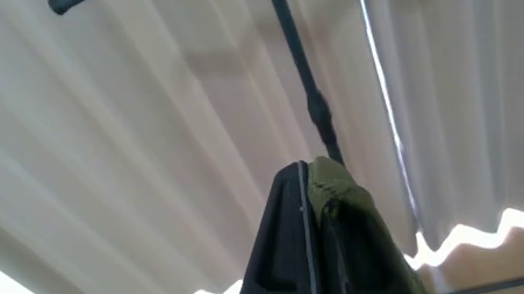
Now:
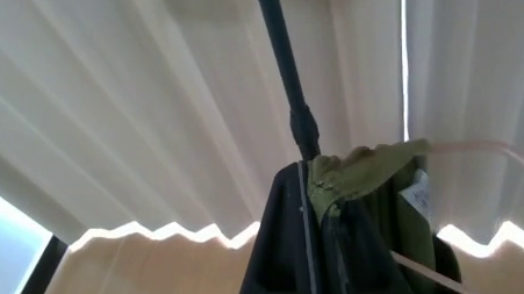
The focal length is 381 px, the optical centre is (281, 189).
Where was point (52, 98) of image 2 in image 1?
[86, 176]
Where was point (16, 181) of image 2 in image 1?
[45, 276]
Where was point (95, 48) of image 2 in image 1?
[126, 119]
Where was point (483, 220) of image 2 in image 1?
[486, 211]
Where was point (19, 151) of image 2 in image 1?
[50, 241]
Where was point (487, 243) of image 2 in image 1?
[495, 232]
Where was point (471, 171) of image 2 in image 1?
[459, 162]
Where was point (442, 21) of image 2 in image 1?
[401, 37]
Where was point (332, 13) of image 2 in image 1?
[316, 51]
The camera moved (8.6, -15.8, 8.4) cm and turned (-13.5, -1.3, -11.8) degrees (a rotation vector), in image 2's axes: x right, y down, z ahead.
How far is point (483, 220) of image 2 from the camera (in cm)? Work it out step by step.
In image 1: (486, 211)
Lens distortion: small
Without the rotation = (486, 211) rotated by (13.5, 1.3, 11.8) degrees = (498, 164)
Parallax in y = 164 − 220 = -56 px
Pixels from centre = 164 − 189 = -25 px
Depth = (focal length × move down − pixels from centre × move ahead) / parallax = (381 × (-15.8) − (-25) × 8.4) / (-56) = (-6019.8 − (-210)) / (-56) = -5809.8 / (-56) = 103.7 cm
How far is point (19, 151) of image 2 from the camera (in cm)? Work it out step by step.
In image 1: (50, 241)
Lens distortion: small
Without the rotation = (50, 241) rotated by (13.5, 1.3, 11.8) degrees = (63, 104)
Parallax in y = 104 − 151 = -47 px
Pixels from centre = 104 − 189 = -85 px
Depth = (focal length × move down − pixels from centre × move ahead) / parallax = (381 × (-15.8) − (-85) × 8.4) / (-47) = (-6019.8 − (-714)) / (-47) = -5305.8 / (-47) = 112.9 cm
